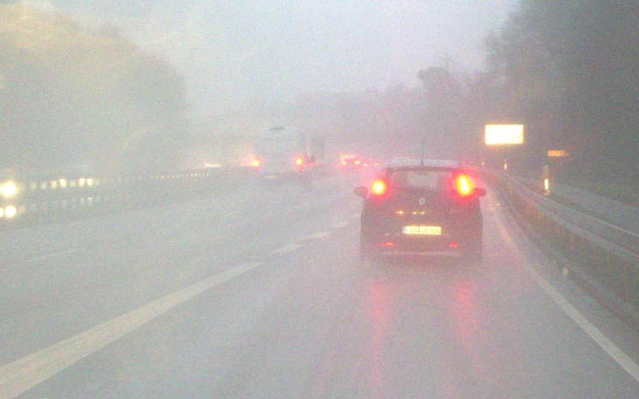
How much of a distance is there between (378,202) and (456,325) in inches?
74.2

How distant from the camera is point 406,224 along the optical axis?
27261 mm

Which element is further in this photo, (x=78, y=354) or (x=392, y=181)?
(x=392, y=181)

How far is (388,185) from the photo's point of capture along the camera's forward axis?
27.4 meters

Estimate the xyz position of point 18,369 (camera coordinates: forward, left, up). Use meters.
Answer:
(14.44, 2.05, -1.15)

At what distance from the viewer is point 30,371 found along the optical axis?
47.6 ft

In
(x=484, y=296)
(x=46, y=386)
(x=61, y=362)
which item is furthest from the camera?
(x=484, y=296)

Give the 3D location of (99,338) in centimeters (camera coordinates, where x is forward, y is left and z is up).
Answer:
(1730, 180, -113)

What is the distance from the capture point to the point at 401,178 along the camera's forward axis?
2737 centimetres

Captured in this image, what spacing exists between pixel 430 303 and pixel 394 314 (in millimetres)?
492

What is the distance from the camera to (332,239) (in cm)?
2730

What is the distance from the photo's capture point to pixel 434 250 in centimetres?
2720

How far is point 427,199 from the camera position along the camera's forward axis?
27.3m

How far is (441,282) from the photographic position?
2724 centimetres

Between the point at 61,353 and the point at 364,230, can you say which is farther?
the point at 364,230

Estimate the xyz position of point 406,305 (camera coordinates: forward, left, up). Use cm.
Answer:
(2718, -113, -137)

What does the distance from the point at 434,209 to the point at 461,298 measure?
121 cm

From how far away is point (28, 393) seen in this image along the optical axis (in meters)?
13.4

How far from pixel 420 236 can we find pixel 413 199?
0.52m

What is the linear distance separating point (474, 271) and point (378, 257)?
1267 millimetres

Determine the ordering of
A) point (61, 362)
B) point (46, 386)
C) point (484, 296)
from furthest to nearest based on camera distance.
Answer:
point (484, 296), point (61, 362), point (46, 386)

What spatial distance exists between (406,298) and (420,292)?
0.22 metres

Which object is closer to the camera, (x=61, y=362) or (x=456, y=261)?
(x=61, y=362)
